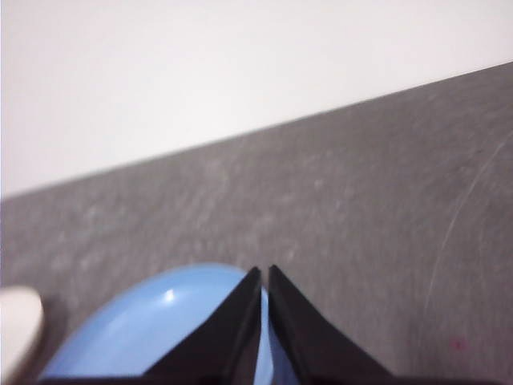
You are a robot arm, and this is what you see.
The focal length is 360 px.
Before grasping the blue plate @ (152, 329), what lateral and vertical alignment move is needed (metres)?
Roughly 0.099 meters left and 0.160 meters down.
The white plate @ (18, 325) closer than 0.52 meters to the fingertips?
yes
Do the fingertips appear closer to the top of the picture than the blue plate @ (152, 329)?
Yes.
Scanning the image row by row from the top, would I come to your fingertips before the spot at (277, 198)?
No.
